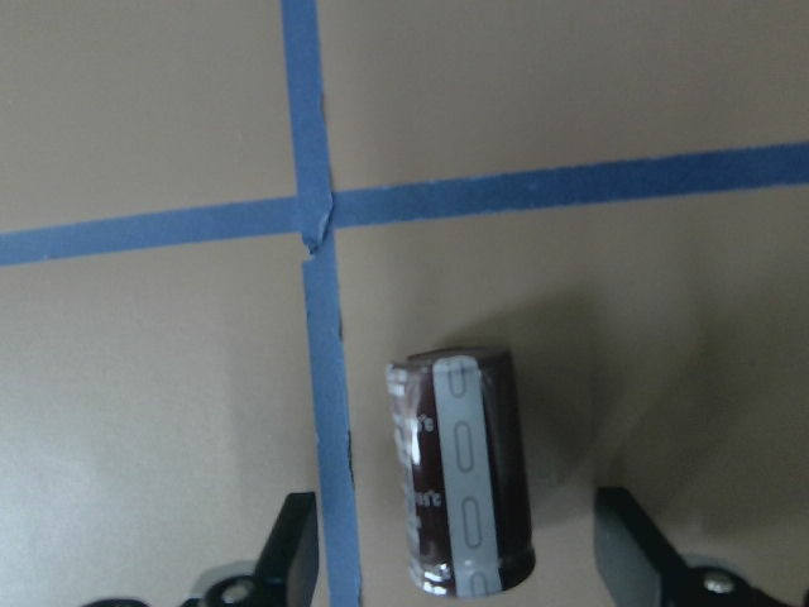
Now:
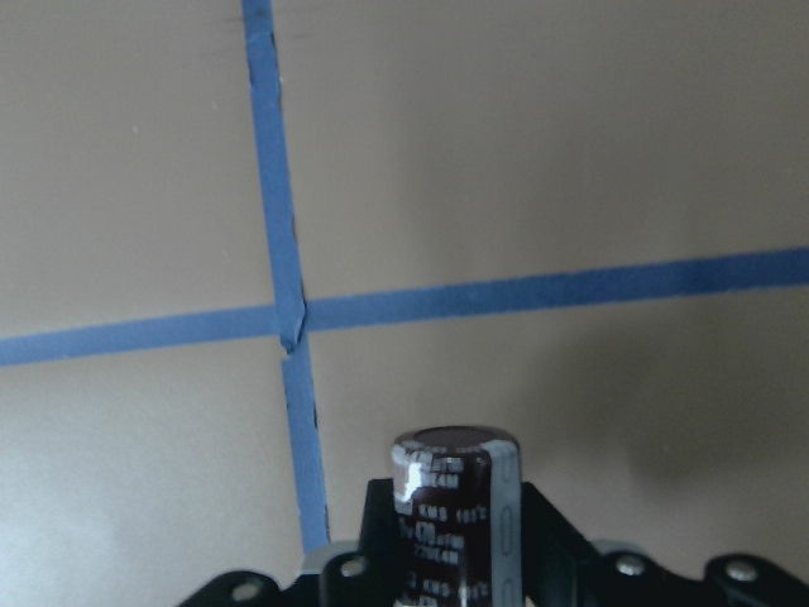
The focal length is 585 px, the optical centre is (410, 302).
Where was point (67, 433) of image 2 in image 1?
[45, 347]
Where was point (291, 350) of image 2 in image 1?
[314, 250]
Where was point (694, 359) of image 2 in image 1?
[791, 260]
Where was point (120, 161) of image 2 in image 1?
[120, 29]
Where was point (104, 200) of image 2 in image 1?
[99, 75]
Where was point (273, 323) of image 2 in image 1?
[294, 217]
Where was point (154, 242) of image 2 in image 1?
[157, 123]
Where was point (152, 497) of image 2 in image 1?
[142, 422]
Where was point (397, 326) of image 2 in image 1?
[441, 222]
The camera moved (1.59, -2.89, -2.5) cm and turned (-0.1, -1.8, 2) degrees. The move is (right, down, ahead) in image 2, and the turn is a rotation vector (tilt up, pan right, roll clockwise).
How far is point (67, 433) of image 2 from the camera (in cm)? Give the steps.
Same point in image 1: (45, 347)
Lens distortion: small
Corrected for the turn = (45, 347) rotated by (0.1, 1.8, -2) degrees = (72, 357)
Parallax in y = 357 − 433 = -76 px
Pixels from centre = 357 − 302 = 55 px
Depth = (focal length × move down − pixels from centre × move ahead) / parallax = (585 × (-2.89) − 55 × (-2.5)) / (-76) = (-1690.65 − (-137.5)) / (-76) = -1553.15 / (-76) = 20.4 cm
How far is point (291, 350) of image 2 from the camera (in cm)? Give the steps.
Same point in image 1: (314, 250)
Lens distortion: small
Corrected for the turn = (314, 250) rotated by (0.1, 1.8, -2) degrees = (331, 252)
Parallax in y = 252 − 350 = -98 px
Pixels from centre = 252 − 302 = -50 px
Depth = (focal length × move down − pixels from centre × move ahead) / parallax = (585 × (-2.89) − (-50) × (-2.5)) / (-98) = (-1690.65 − 125) / (-98) = -1815.65 / (-98) = 18.5 cm
